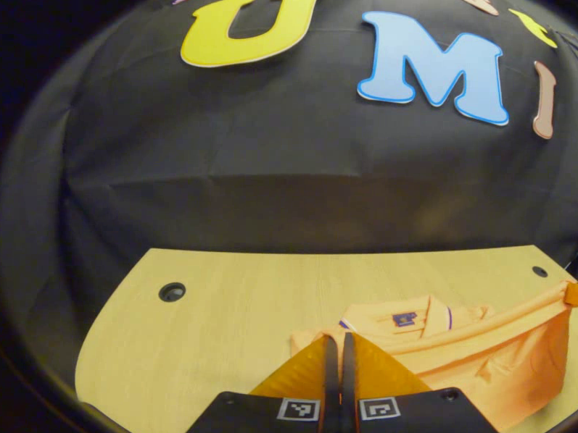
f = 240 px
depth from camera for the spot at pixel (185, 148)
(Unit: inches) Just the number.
17.2
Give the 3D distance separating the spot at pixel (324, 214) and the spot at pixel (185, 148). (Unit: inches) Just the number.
13.3
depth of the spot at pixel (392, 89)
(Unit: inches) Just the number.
13.2
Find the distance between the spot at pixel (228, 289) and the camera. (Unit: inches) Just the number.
15.7
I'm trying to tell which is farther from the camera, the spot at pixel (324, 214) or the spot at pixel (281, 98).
spot at pixel (324, 214)
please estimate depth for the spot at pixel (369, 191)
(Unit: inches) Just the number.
17.2
